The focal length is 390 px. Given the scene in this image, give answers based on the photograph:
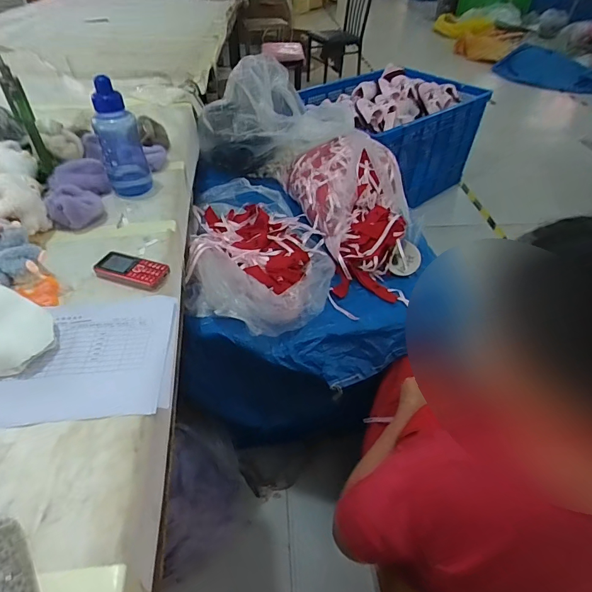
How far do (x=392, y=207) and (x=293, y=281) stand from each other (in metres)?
0.385

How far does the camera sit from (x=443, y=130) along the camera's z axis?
184.6cm

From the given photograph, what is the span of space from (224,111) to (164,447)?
3.472 feet

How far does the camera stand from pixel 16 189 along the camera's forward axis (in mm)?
726

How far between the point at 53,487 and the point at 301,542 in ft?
2.496

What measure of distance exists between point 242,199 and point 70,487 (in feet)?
2.923

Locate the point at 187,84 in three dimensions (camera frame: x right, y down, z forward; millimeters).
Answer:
(-368, -722, 1337)

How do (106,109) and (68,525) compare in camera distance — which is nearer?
(68,525)

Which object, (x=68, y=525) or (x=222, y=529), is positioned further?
(x=222, y=529)

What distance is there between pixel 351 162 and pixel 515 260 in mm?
689

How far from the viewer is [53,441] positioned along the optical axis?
1.580ft

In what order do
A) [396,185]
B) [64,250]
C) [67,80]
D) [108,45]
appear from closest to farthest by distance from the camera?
[64,250] < [396,185] < [67,80] < [108,45]

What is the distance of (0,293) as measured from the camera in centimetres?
59.3

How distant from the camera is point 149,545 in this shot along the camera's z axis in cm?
47.1

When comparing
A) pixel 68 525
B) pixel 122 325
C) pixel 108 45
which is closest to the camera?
pixel 68 525

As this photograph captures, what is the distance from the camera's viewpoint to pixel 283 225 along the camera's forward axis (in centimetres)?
101.9

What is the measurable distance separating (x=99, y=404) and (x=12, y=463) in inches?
4.23

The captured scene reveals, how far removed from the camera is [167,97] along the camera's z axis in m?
1.246

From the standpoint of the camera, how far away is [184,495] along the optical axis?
0.872m

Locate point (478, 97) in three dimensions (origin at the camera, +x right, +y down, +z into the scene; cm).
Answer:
(83.2, -90.4, 179.1)

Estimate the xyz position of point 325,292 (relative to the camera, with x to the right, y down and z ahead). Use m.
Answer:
(0.067, -0.008, 0.898)

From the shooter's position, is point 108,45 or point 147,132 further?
point 108,45

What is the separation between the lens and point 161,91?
1289 mm
